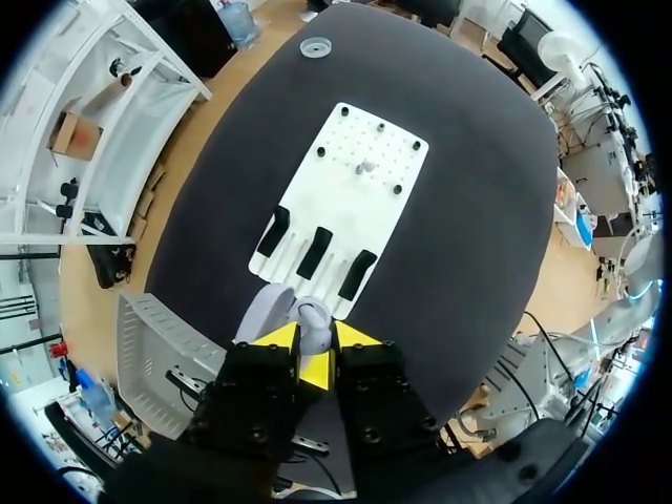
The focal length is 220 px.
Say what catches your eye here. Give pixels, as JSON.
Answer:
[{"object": "small grey earbud", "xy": [312, 314]}]

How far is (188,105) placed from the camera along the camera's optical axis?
3.238 feet

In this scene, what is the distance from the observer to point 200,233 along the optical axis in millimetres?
324

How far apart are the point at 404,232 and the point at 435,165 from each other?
12.1 cm

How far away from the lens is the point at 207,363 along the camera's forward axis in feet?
0.830

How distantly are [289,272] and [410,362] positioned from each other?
0.237 meters

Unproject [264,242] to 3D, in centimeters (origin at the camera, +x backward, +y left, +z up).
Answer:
(-28.6, 7.8, 0.4)

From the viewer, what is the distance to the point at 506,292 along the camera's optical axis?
0.941ft

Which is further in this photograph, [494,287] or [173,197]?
[173,197]

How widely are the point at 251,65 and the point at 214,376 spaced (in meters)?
1.696

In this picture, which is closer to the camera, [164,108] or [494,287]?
[494,287]

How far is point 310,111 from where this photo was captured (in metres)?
0.311

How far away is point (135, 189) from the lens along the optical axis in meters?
0.988

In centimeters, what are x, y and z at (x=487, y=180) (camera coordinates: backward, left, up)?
(-29.1, -28.0, 11.1)

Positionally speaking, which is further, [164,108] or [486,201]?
[164,108]

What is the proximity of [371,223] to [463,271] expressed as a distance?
168mm

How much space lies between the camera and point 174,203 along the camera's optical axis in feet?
1.089

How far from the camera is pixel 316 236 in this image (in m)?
0.276
